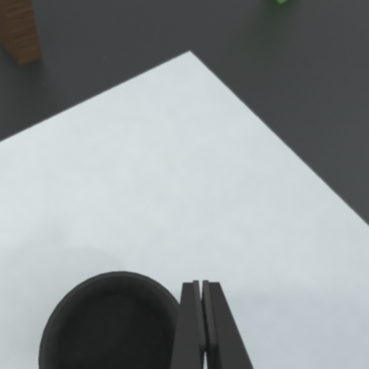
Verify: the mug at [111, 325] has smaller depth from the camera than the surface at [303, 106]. Yes.
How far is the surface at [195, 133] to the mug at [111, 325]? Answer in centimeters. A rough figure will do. Roughly 21 cm.
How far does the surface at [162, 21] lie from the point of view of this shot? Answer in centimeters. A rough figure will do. Roughly 183 cm.
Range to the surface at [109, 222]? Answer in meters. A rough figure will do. Roughly 0.31 m.
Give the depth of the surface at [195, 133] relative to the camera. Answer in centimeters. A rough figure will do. Roughly 37 cm.
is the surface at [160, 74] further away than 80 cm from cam No.
